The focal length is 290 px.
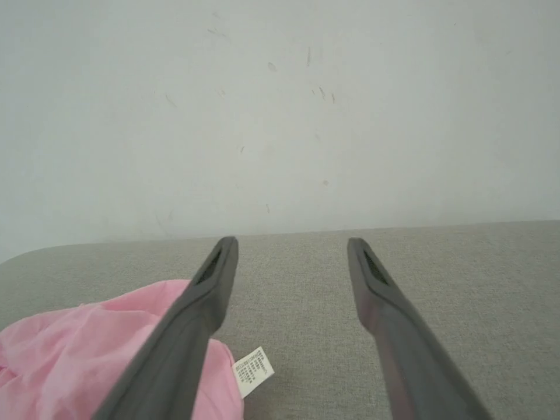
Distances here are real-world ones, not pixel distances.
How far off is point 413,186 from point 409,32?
0.254 meters

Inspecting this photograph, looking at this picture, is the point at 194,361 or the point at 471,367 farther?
the point at 471,367

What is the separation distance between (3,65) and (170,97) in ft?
1.175

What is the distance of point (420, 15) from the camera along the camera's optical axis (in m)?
0.406

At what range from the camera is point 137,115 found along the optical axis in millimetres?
564

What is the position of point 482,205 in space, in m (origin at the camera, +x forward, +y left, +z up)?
(0.518, -0.379, 0.008)

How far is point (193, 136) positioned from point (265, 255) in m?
0.296

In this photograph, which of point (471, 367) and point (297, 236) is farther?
point (297, 236)

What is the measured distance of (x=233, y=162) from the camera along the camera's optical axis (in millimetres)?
573

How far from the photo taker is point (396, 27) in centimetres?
41.9

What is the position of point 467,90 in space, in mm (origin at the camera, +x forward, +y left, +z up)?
(439, -298, 191)

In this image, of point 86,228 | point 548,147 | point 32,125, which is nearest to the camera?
point 548,147

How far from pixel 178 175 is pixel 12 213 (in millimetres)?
509

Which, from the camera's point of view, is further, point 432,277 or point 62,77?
point 62,77

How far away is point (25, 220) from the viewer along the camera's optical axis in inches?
29.85

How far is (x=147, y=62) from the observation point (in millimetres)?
512

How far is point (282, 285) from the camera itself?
0.333m

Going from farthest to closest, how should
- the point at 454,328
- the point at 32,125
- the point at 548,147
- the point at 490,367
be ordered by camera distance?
the point at 32,125 > the point at 548,147 > the point at 454,328 > the point at 490,367

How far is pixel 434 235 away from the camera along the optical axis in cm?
40.2

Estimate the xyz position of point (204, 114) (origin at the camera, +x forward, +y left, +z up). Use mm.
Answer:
(537, 139, 175)

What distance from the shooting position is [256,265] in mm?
383

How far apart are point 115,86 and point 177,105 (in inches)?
4.84

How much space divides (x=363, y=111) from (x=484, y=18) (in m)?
0.211
